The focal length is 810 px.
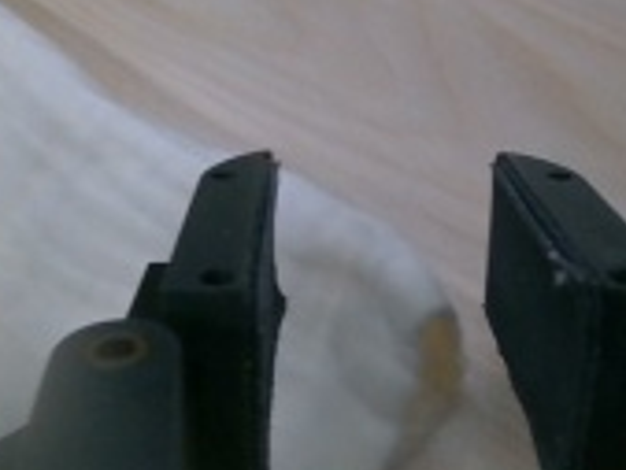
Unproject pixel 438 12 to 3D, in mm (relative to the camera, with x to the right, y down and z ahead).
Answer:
(25, -44, 158)

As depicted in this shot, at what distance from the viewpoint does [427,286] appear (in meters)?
0.12

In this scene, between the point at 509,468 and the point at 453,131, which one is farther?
the point at 453,131

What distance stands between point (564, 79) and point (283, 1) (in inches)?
2.35

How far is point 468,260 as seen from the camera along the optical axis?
130 millimetres

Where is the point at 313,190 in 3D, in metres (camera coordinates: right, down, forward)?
(0.000, -0.008, 0.144)

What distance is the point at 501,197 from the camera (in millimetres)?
94

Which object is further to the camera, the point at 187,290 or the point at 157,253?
the point at 157,253

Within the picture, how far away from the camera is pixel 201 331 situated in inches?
2.88

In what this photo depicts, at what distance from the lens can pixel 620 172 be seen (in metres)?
0.14

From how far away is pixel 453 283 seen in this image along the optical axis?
0.12 metres

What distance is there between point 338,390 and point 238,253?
0.04 meters

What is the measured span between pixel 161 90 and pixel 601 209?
10.1 cm

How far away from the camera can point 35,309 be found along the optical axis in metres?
0.14

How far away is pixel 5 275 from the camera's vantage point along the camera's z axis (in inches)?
5.77

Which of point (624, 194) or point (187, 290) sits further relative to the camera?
point (624, 194)

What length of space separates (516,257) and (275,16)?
0.310ft

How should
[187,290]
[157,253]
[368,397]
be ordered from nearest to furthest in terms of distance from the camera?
[187,290] < [368,397] < [157,253]

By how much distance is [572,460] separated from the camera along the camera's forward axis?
77 mm

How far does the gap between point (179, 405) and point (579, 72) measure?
0.11 metres

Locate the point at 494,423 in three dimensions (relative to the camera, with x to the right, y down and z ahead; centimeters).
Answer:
(2.7, 2.8, 12.2)

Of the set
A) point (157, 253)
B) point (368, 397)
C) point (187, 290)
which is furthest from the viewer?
point (157, 253)

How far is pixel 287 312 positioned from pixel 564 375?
0.05m
